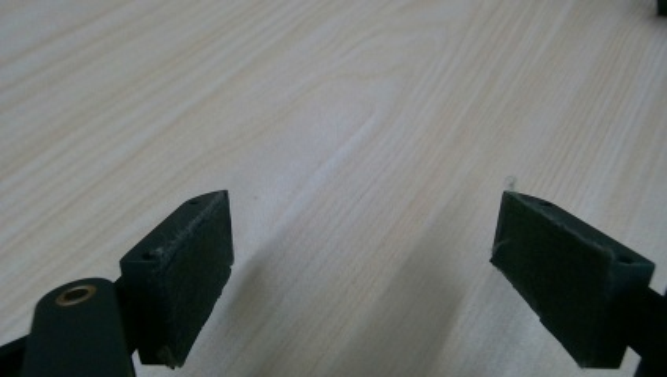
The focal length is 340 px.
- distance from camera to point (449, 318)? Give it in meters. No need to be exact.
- 0.11 meters
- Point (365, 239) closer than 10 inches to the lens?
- yes
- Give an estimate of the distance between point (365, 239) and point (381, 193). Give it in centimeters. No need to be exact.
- 2 centimeters
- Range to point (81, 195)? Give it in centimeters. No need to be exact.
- 12 centimeters
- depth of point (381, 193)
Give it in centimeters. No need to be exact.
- 13 centimeters
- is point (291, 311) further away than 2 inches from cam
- yes
